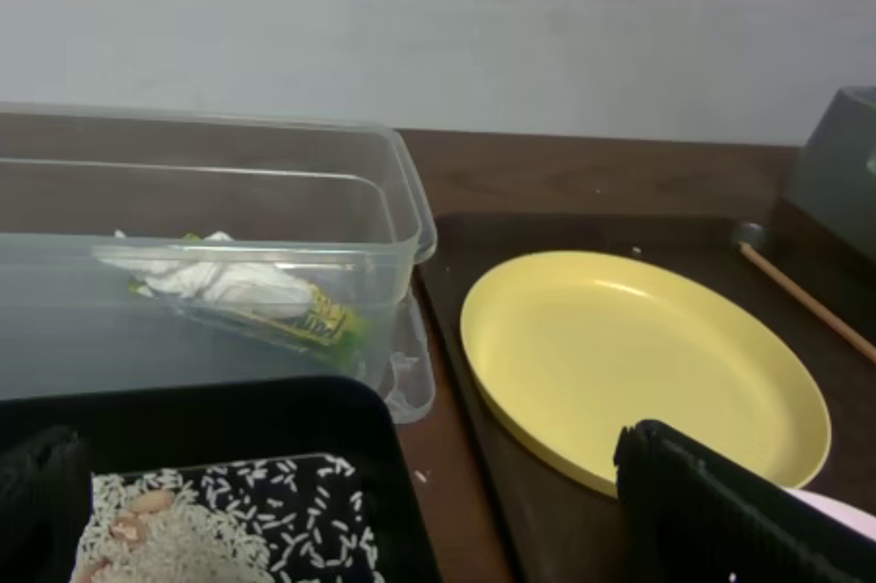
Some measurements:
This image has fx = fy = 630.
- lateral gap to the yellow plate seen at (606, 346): Right 14.6 cm
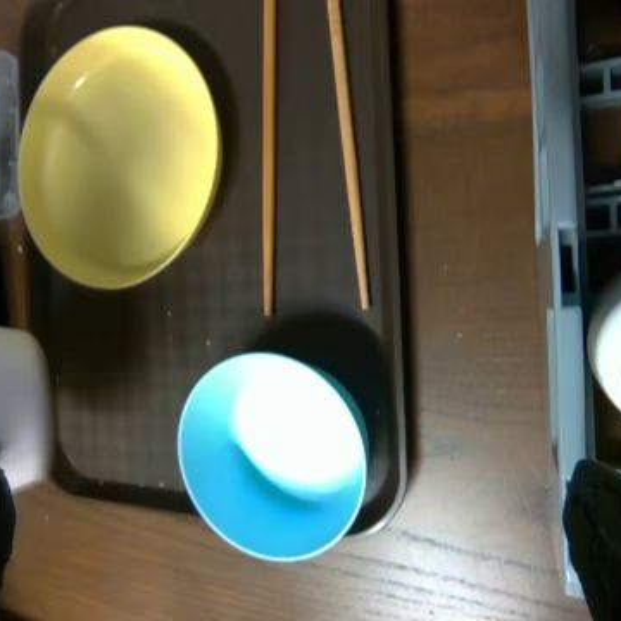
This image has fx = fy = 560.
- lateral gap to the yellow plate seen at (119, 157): Left 11.9 cm
